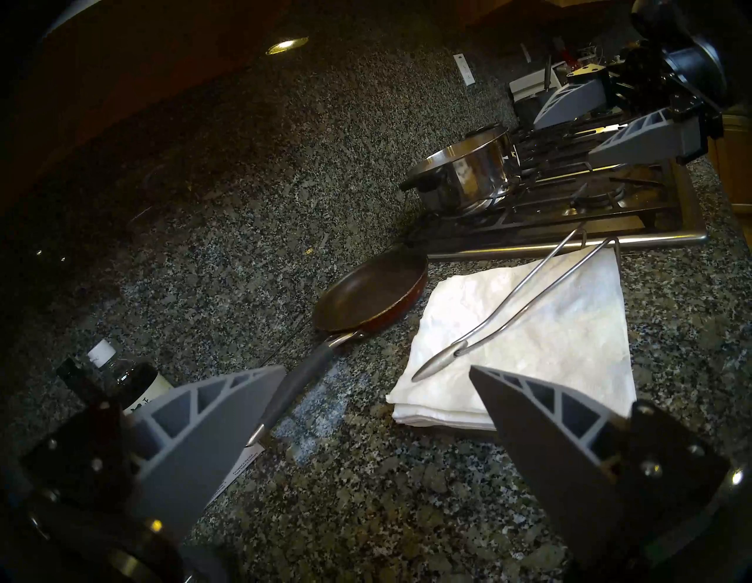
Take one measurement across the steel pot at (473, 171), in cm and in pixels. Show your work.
Real size ≈ 18.1 cm
Edge pixels: (421, 200), (515, 151)
Size in pixels = √((515 - 421)² + (200 - 151)²) = 106 px
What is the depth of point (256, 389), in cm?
9.2
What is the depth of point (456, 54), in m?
0.855
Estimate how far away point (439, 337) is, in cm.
26.2
